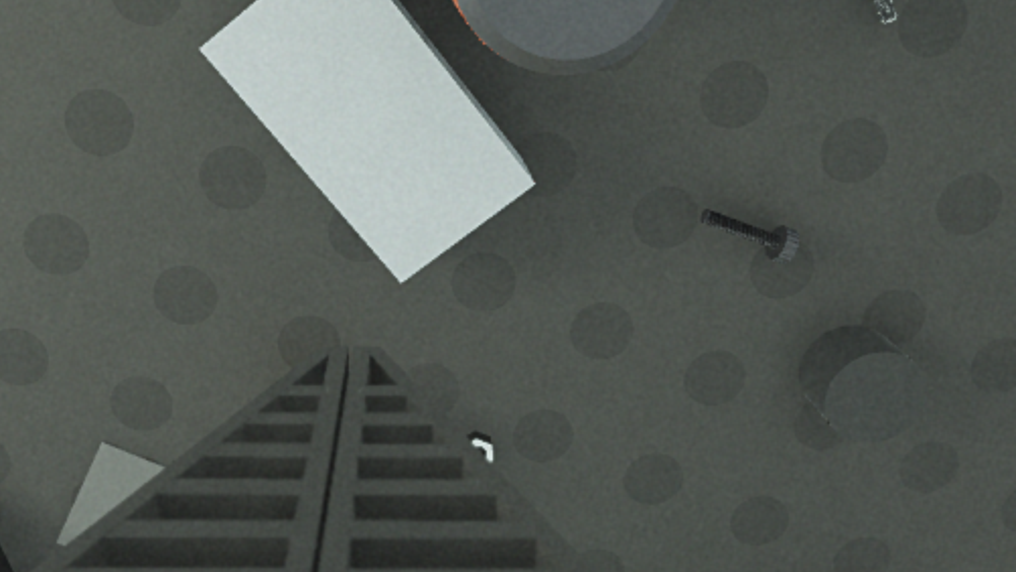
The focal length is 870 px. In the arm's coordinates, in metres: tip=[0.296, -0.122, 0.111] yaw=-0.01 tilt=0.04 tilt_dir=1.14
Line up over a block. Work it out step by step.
Block: pixel (370, 108)
Where the gripper would land: (377, 129)
Gap right in the picture: about -0.003 m
Gap up in the picture: about 0.007 m
Picture right, in the arm's axes = (cos(yaw), sin(yaw)) = (cos(-0.01), sin(-0.01)) = (1.000, -0.010)
Picture up, in the arm's axes = (-sin(yaw), cos(yaw)) = (0.010, 1.000)
Move = gap right * picture right + gap up * picture up = -0.003 * (1.000, -0.010) + 0.007 * (0.010, 1.000) = (-0.003, 0.007) m
New position = tip + move = (0.296, -0.122) + (-0.003, 0.007) = (0.293, -0.115) m
Distance to move = sqrt((-0.003)^2 + 0.007^2) = 0.008 m
Lined up before the move (within 0.02 m)? 0.008 < 0.02, so yes
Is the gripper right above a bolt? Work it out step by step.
Bolt: pixel (773, 240)
Where the gripper would land: (377, 129)
Gap right in the picture: about 0.154 m
Gap up in the picture: about -0.051 m
Picture right, in the arm's axes = (cos(yaw), sin(yaw)) = (cos(-0.01), sin(-0.01)) = (1.000, -0.010)
Picture up, in the arm's axes = (-sin(yaw), cos(yaw)) = (0.010, 1.000)
Move = gap right * picture right + gap up * picture up = 0.154 * (1.000, -0.010) + (-0.051) * (0.010, 1.000) = (0.153, -0.053) m
New position = tip + move = (0.296, -0.122) + (0.153, -0.053) = (0.449, -0.175) m
Distance to move = sqrt(0.153^2 + (-0.053)^2) = 0.162 m
Lined up (within 0.02 m)? 0.162 >= 0.02, so no
